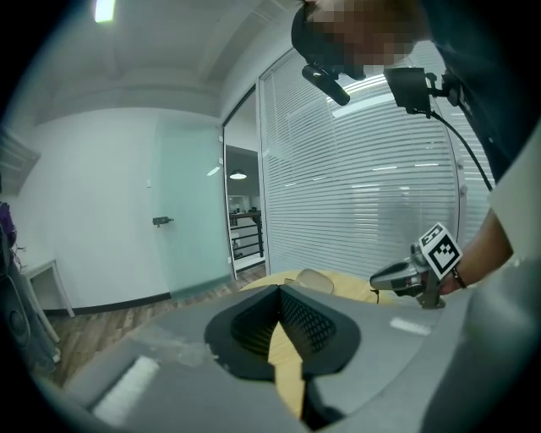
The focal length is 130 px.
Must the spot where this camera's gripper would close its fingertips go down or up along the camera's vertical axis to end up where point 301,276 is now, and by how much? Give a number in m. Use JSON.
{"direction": "down", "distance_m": 0.197}

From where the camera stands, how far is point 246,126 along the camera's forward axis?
193.9 cm

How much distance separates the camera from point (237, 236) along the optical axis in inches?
83.29

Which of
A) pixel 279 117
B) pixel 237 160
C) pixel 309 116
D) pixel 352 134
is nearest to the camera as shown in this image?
pixel 352 134

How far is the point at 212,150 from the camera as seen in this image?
1.507 metres

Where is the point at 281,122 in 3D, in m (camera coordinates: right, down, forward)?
(0.052, -0.692, 0.791)

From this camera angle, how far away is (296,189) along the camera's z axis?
778 millimetres

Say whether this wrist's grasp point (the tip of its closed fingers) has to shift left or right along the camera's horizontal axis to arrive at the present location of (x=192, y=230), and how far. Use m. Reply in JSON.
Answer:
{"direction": "left", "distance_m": 1.004}

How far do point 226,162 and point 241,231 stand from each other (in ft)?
3.912

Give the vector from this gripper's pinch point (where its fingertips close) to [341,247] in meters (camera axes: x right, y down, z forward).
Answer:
(0.344, 0.099, 0.496)

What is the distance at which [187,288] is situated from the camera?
1321 mm

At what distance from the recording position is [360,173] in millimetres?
502

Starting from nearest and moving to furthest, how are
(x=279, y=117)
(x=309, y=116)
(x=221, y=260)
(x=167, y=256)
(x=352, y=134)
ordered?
(x=352, y=134), (x=309, y=116), (x=279, y=117), (x=167, y=256), (x=221, y=260)

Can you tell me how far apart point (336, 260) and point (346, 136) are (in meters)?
0.646

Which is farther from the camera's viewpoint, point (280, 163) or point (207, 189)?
point (207, 189)

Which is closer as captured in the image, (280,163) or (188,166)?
(280,163)

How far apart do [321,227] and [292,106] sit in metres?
0.826

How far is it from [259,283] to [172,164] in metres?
1.615

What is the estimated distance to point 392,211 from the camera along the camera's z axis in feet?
1.367

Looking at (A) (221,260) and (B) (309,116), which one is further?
(A) (221,260)

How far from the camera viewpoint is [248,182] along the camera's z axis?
227.1 centimetres

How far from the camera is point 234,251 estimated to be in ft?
6.932

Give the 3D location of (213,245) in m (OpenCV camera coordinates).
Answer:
(-0.803, 0.369, 1.578)

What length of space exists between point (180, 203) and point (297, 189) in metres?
1.359

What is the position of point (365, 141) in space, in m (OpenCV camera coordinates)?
(0.419, -0.350, 0.456)

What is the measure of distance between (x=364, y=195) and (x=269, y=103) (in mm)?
1014

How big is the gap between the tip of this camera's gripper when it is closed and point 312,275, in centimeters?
43.6
